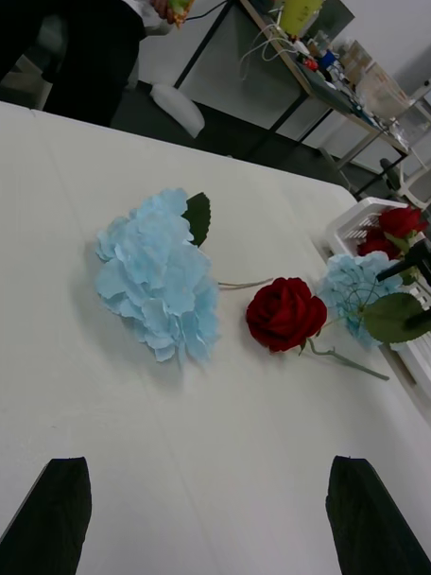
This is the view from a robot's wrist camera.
Operator: The spot at pixel [318, 140] is how far from the camera in cm? Say it as you would aloud.
Robot: Three hundred fifty-eight centimetres.
Operator: Could you check which is nearer to the camera, the spot at pixel [208, 117] or the spot at pixel [387, 330]?
Robot: The spot at pixel [387, 330].
Operator: farther from camera: the spot at pixel [281, 202] than the spot at pixel [325, 122]?
Robot: No.
Operator: Please report the distance between the lens and the spot at pixel [387, 40]. I need it in cm. Say it as you would aloud.
Robot: Two hundred sixty-five centimetres.
